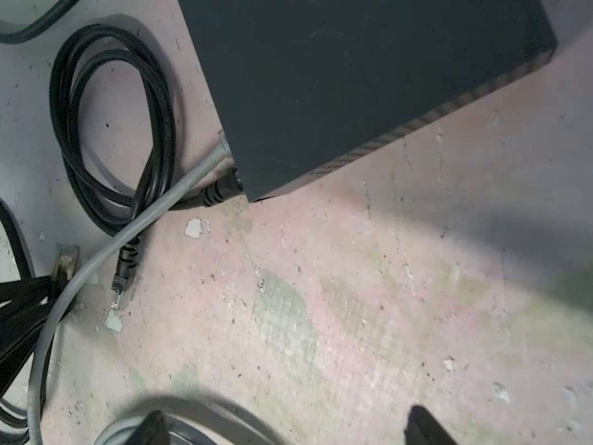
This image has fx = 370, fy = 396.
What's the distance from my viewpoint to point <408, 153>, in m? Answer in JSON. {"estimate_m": 0.137}
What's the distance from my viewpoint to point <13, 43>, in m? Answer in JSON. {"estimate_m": 0.244}
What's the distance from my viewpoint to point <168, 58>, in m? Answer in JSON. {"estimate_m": 0.182}
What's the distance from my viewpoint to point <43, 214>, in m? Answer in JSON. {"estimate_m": 0.254}
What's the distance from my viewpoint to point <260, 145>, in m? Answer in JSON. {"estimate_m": 0.134}
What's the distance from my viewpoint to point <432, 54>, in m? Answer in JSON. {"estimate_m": 0.104}
